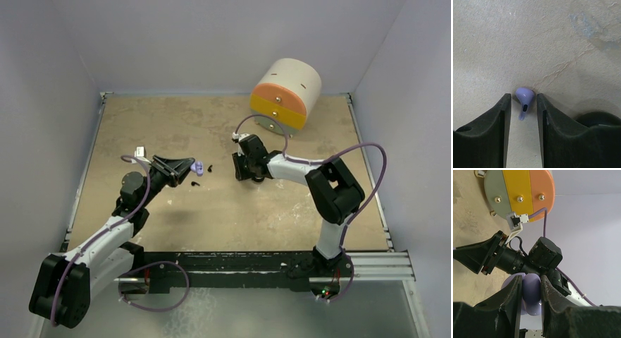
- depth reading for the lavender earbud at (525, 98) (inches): 5.9
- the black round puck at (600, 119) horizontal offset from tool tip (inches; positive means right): +2.4
